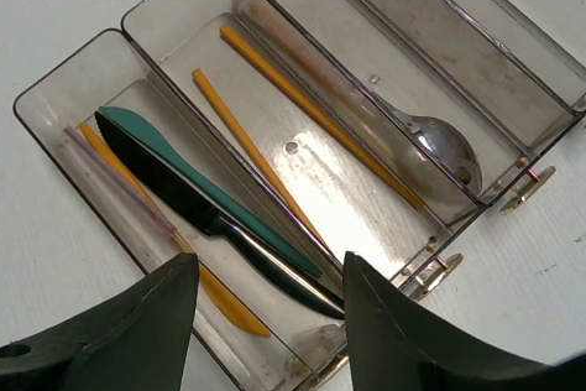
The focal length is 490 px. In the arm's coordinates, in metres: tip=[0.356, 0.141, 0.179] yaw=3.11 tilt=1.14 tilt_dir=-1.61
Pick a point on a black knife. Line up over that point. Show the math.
Black knife: pixel (266, 261)
Going straight down, the gripper lands at: (277, 303)
Gap right in the image ≈ -0.007 m
Gap up in the image ≈ 0.026 m
Image right, in the arm's axes = (cos(yaw), sin(yaw)) = (cos(3.11), sin(3.11)) = (-1.000, 0.032)
Image up, in the arm's axes = (-sin(yaw), cos(yaw)) = (-0.032, -1.000)
Move = gap right × image right + gap up × image up = -0.007 × (-1.000, 0.032) + 0.026 × (-0.032, -1.000) = (0.006, -0.026) m
Target = tip + move = (0.356, 0.141) + (0.006, -0.026) = (0.362, 0.115) m
Distance to move = √(0.006² + (-0.026)²) = 0.027 m
Lined up to begin with (within 0.02 m)? 0.027 ≥ 0.02, so no
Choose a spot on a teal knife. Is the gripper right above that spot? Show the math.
Teal knife: pixel (204, 187)
Going straight down, the gripper lands at: (277, 303)
Gap right in the image ≈ -0.048 m
Gap up in the image ≈ 0.075 m
Image right, in the arm's axes = (cos(yaw), sin(yaw)) = (cos(3.11), sin(3.11)) = (-1.000, 0.032)
Image up, in the arm's axes = (-sin(yaw), cos(yaw)) = (-0.032, -1.000)
Move = gap right × image right + gap up × image up = -0.048 × (-1.000, 0.032) + 0.075 × (-0.032, -1.000) = (0.046, -0.077) m
Target = tip + move = (0.356, 0.141) + (0.046, -0.077) = (0.402, 0.064) m
Distance to move = √(0.046² + (-0.077)²) = 0.090 m
Lined up (within 0.02 m)? 0.090 ≥ 0.02, so no
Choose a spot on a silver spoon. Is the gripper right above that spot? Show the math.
Silver spoon: pixel (444, 145)
Going straight down, the gripper lands at: (277, 303)
Gap right in the image ≈ 0.112 m
Gap up in the image ≈ 0.106 m
Image right, in the arm's axes = (cos(yaw), sin(yaw)) = (cos(3.11), sin(3.11)) = (-1.000, 0.032)
Image up, in the arm's axes = (-sin(yaw), cos(yaw)) = (-0.032, -1.000)
Move = gap right × image right + gap up × image up = 0.112 × (-1.000, 0.032) + 0.106 × (-0.032, -1.000) = (-0.115, -0.102) m
Target = tip + move = (0.356, 0.141) + (-0.115, -0.102) = (0.241, 0.039) m
Distance to move = √((-0.115)² + (-0.102)²) = 0.154 m
Lined up (within 0.02 m)? 0.154 ≥ 0.02, so no
